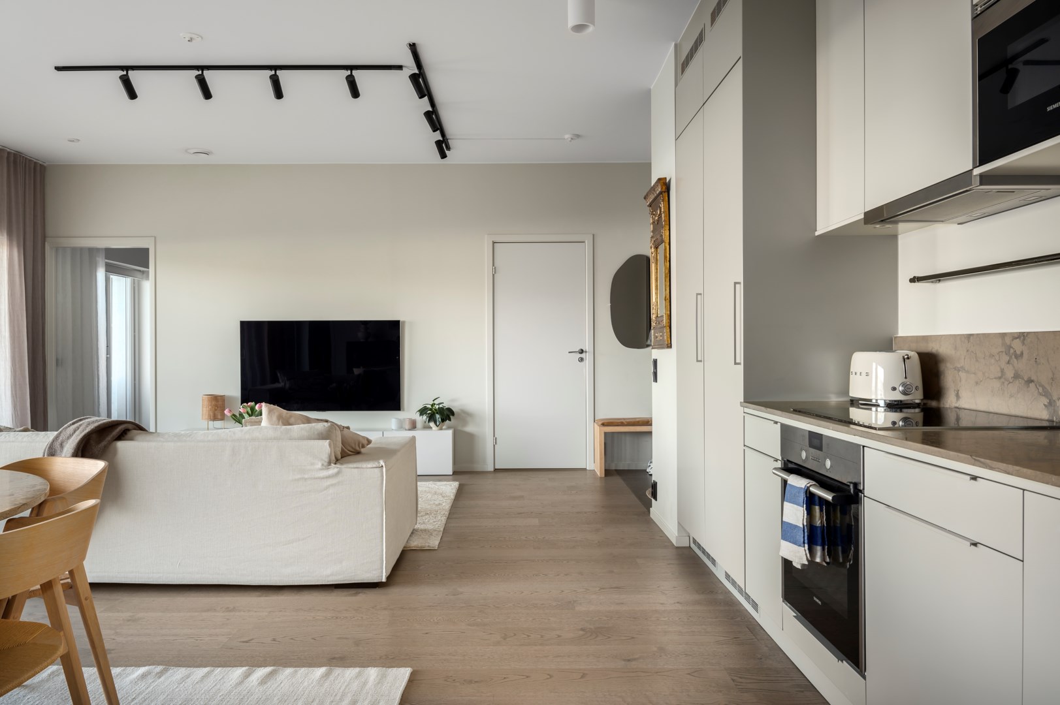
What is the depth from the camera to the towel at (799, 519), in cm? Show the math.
Opposite edges: (790, 474), (804, 567)
True span across the line of sight ~ 28.8 cm
Span in the image = sqrt((804 - 790)**2 + (567 - 474)**2) = 94 px
Focal length ~ 710 px
Depth = focal length * true span / span in the image = 710 * 28.8 / 94 = 217.5 cm
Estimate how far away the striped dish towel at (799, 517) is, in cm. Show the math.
Opposite edges: (791, 473), (805, 566)
True span across the line of sight ~ 28.6 cm
Span in the image = sqrt((805 - 791)**2 + (566 - 473)**2) = 94 px
Depth = focal length * true span / span in the image = 710 * 28.6 / 94 = 216.0 cm
